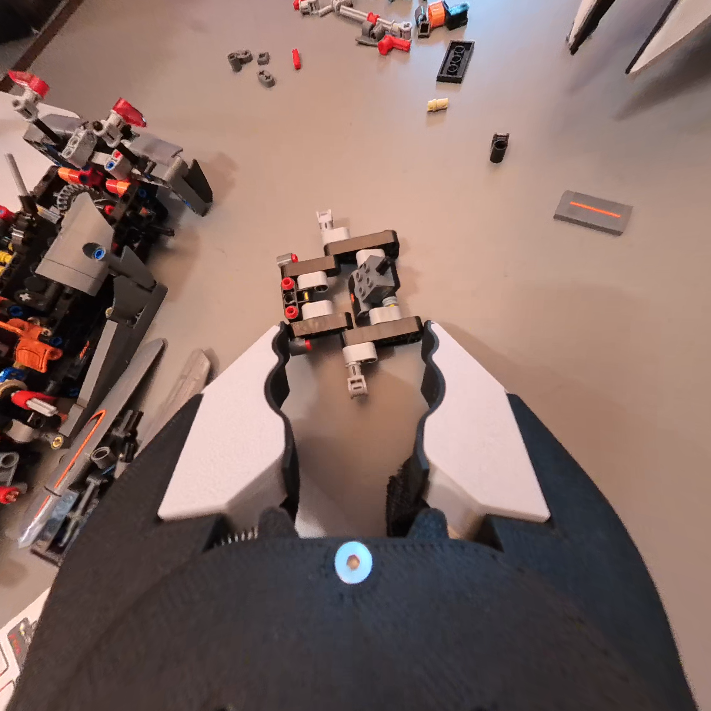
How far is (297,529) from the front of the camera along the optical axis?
139 millimetres

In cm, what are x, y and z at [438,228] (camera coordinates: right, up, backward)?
(4.7, 7.1, -16.7)

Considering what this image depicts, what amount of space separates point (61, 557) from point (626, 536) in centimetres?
20.0

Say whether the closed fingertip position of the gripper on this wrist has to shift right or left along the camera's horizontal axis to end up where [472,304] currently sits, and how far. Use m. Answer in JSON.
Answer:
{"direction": "right", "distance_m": 0.060}

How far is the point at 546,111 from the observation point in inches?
6.90

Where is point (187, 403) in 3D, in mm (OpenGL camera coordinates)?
(-49, -14, -86)

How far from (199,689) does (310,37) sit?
1.099 ft

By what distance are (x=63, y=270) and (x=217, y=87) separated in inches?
7.30

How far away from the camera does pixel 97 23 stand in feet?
0.885

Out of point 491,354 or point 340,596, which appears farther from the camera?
point 491,354

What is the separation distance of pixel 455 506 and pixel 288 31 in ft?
1.090

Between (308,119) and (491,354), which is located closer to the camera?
(491,354)

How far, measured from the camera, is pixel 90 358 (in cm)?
17.0

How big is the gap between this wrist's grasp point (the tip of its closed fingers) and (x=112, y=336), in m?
0.132

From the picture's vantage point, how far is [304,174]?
191 mm

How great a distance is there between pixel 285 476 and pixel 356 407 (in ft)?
0.263

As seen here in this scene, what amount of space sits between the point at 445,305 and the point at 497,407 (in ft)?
0.267

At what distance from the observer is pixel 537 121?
0.175 meters

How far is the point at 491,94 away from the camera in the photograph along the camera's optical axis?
184 mm

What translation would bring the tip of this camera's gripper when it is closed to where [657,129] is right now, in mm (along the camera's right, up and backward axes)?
(163, 107, -10)

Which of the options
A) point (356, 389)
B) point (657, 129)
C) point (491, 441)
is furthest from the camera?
point (657, 129)

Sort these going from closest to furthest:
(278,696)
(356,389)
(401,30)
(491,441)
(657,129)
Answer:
(278,696)
(491,441)
(356,389)
(657,129)
(401,30)

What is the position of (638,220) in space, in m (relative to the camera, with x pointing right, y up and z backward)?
(0.143, 0.068, -0.151)

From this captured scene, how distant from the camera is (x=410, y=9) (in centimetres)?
21.3

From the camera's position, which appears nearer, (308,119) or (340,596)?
(340,596)

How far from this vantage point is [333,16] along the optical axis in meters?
0.224

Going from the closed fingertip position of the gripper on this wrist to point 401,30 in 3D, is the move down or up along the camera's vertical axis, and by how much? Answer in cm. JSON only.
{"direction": "up", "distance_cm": 20.2}
